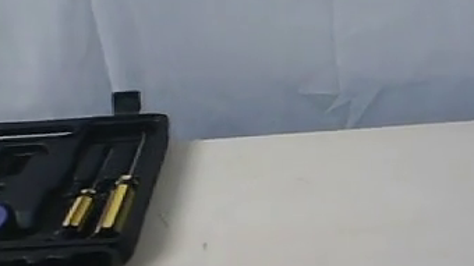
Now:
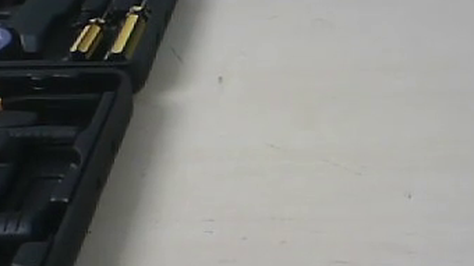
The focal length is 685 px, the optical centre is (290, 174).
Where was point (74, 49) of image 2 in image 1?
[67, 223]
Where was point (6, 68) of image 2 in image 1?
[2, 251]
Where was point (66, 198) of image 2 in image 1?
out of view
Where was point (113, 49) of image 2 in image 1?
[104, 223]
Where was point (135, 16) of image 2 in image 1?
[125, 185]
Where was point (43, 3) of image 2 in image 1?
[37, 175]
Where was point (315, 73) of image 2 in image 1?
[294, 236]
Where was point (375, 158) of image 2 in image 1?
out of view
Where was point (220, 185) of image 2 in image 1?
out of view
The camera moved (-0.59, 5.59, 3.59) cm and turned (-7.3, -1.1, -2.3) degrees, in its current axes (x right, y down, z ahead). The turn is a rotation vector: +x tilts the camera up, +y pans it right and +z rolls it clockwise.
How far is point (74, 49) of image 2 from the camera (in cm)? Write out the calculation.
Match in image 1: (67, 223)
Lens distortion: small
Without the rotation = (67, 223) rotated by (7.3, 1.1, 2.3) degrees = (81, 127)
Parallax in y = 127 - 49 = 78 px
Pixels from centre = 127 - 174 = -47 px
Depth = (focal length × move down - pixels from centre × move ahead) / parallax = (685 × 5.59 - (-47) × 3.59) / 78 = (3829.15 - (-168.73)) / 78 = 3997.88 / 78 = 51.3 cm
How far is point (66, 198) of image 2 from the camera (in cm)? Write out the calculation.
Match in image 1: out of view, so can't triangulate
Depth by eye ≈ 36.4 cm
